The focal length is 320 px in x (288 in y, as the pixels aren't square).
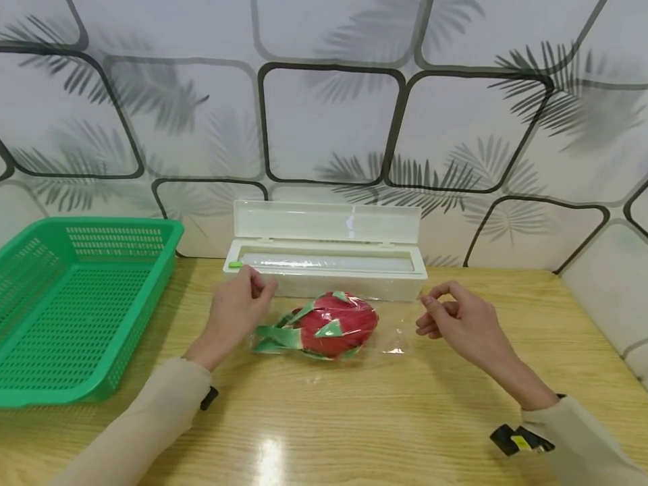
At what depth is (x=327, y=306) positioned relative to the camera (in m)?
0.455

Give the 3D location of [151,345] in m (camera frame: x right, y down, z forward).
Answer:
(-0.267, 0.176, 0.494)

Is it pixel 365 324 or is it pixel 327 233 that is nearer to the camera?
pixel 365 324

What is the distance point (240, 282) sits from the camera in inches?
17.73

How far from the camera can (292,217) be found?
1.926 ft

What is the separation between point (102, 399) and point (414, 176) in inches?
22.62

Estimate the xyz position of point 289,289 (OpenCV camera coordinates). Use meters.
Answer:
(-0.055, 0.083, 0.514)

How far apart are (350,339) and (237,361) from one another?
0.173 metres

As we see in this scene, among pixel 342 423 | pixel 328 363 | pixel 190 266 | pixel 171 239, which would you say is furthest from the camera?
pixel 190 266

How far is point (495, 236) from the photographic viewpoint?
61.7 centimetres

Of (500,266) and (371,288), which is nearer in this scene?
(371,288)

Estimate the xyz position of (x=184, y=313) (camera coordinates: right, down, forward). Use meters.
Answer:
(-0.237, 0.133, 0.545)

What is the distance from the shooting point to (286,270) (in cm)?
53.1

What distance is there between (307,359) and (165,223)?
1.178 ft

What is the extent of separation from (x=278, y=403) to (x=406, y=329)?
235mm

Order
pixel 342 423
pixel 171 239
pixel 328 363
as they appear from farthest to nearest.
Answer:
pixel 171 239 → pixel 328 363 → pixel 342 423

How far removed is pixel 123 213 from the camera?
0.576m

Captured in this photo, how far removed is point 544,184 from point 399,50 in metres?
0.333

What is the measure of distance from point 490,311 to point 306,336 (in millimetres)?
234

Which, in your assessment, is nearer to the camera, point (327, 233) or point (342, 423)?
point (342, 423)

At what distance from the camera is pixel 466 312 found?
39.4cm

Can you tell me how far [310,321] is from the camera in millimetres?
444

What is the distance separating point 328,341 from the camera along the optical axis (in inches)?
17.48
